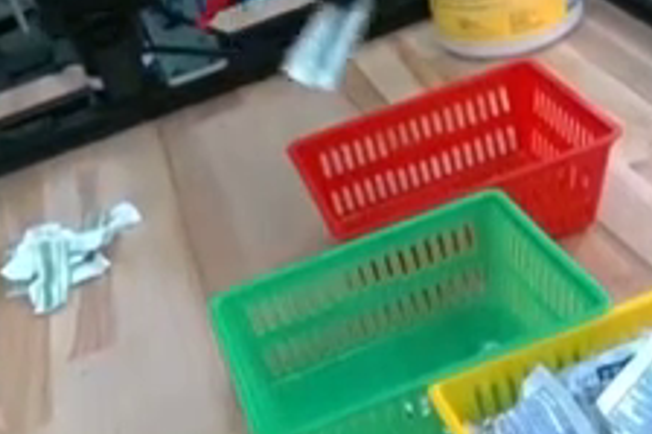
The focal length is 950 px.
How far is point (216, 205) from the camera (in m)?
0.638
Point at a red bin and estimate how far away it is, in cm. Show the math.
Pixel: (502, 132)
Opposite edges: (289, 153), (609, 149)
Size in the image = √((609 - 289)² + (153 - 149)²) = 320 px
True size ≈ 17.6 cm
Distance from the camera = focal length · true size / size in the image = 950 · 17.6 / 320 = 52.2 cm
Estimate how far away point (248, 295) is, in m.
0.455
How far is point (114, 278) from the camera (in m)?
0.607
